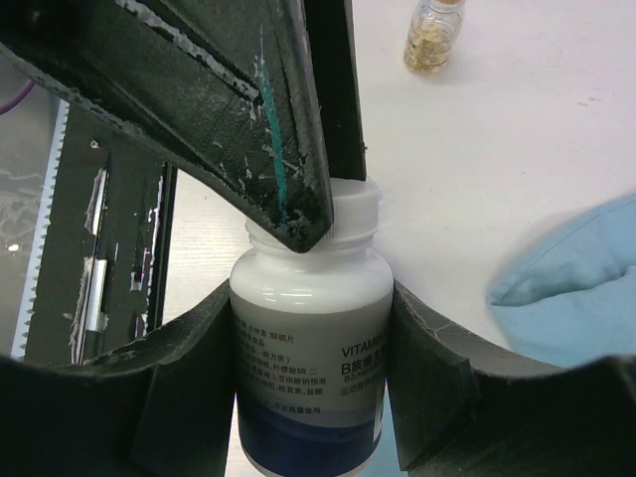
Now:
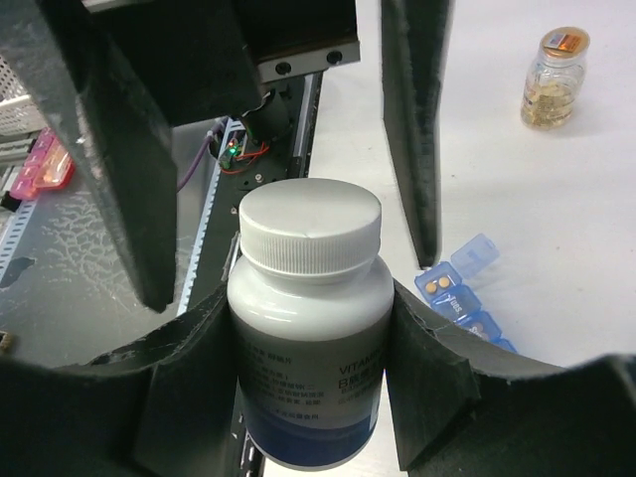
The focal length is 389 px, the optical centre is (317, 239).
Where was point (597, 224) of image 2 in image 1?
[463, 168]
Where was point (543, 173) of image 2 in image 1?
[421, 118]
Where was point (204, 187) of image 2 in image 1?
[52, 115]
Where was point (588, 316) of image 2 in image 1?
[452, 251]
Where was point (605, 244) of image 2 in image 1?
[468, 187]
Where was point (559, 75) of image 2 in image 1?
[440, 20]
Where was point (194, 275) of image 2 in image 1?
[47, 222]
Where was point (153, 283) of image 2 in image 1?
moved
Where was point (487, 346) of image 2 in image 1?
on the gripper
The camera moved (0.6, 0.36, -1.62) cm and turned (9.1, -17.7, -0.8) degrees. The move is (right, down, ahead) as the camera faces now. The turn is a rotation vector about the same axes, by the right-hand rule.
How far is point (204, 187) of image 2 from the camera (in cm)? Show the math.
Match in image 1: (52, 115)
Lens distortion: small
Without the rotation = (52, 115) rotated by (-9.1, 17.7, 0.8) degrees = (208, 190)
Disparity in x = 208 - 204 = 4 px, too small to triangulate
Estimated depth ≈ 53.6 cm
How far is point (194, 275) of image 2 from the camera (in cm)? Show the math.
Match in image 1: (47, 222)
Lens distortion: small
Without the rotation = (47, 222) rotated by (-9.1, 17.7, 0.8) degrees = (197, 280)
Disparity in y = 280 - 275 = 5 px, too small to triangulate
Estimated depth ≈ 47.6 cm
